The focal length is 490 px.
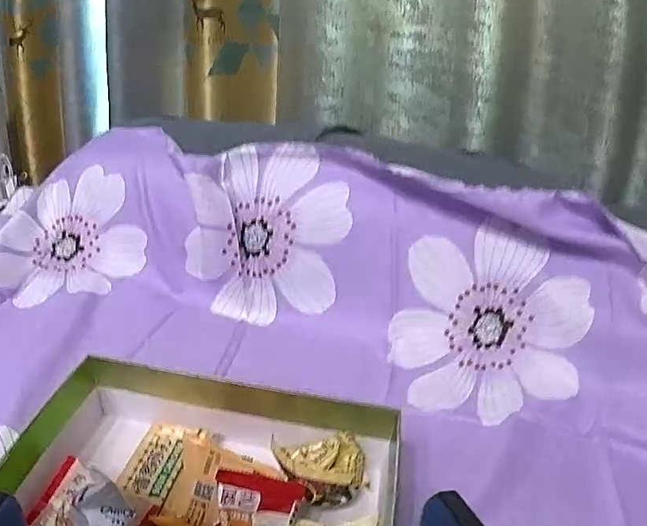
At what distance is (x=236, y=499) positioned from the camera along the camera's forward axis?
28.1 centimetres

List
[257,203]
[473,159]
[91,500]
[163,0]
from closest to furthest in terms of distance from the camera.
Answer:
[91,500], [257,203], [473,159], [163,0]

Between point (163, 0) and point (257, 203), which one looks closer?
point (257, 203)

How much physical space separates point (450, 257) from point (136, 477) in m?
0.400

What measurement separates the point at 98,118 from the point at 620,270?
3.477ft

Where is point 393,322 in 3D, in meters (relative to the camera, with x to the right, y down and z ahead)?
(0.081, 0.067, 0.557)

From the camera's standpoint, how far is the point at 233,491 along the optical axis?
28.3 centimetres

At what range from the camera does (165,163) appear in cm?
62.4

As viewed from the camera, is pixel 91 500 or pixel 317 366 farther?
pixel 317 366

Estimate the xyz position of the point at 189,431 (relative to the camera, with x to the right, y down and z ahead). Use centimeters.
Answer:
(-11.0, 14.0, 37.9)

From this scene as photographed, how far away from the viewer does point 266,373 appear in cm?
49.1

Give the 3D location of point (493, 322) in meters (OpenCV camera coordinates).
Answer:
(0.194, 0.059, 0.530)

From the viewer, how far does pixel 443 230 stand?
550mm

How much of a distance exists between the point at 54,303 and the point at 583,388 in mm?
640

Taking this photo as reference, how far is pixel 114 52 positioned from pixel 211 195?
24.62 inches

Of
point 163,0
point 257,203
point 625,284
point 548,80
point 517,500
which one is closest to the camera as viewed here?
point 517,500

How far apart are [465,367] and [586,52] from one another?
2.344 ft

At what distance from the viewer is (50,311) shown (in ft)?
1.745

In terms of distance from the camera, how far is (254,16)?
925mm

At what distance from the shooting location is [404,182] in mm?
550

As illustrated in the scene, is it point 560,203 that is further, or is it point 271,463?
point 560,203

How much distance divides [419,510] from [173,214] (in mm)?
465

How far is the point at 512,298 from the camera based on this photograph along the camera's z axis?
1.728ft
